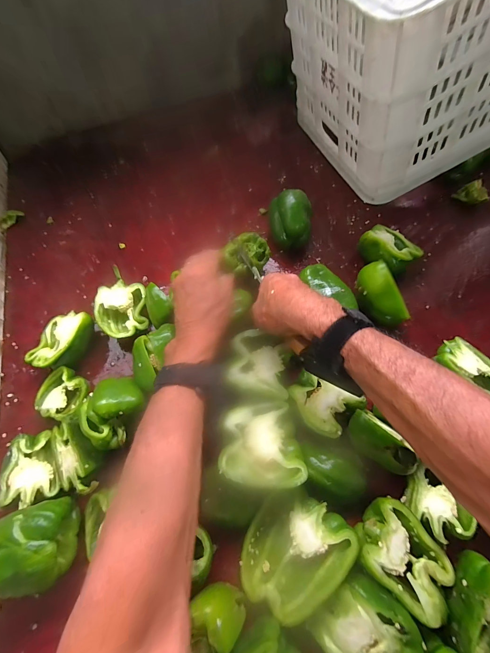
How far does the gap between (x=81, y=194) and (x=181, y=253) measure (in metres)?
0.279

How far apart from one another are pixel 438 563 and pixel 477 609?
41 mm

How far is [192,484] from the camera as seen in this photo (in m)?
0.218

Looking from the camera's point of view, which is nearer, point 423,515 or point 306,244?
point 423,515

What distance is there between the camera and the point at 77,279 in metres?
0.480

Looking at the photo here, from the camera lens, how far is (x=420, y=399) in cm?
19.8

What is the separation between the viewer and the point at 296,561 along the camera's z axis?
0.278 meters

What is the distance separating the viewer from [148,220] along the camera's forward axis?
539 millimetres

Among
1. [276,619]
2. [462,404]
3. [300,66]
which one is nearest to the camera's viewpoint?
[462,404]

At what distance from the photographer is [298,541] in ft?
0.899

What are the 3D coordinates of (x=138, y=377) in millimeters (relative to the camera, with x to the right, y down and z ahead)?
(-133, 63, 341)

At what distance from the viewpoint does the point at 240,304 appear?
0.389 metres

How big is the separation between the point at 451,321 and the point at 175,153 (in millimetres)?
636

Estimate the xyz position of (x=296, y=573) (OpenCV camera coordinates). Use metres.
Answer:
(0.050, 0.243, 0.272)

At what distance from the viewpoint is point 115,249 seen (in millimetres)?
506

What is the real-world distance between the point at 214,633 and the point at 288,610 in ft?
0.236

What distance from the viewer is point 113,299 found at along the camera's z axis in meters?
0.416

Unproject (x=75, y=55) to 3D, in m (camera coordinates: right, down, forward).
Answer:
(-0.357, -0.570, 0.576)

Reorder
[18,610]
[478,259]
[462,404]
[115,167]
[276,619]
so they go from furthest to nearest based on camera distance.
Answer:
[115,167], [478,259], [18,610], [276,619], [462,404]

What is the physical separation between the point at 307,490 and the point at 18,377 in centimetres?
42.4

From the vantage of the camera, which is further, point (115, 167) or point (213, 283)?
point (115, 167)

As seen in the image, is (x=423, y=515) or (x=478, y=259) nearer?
(x=423, y=515)
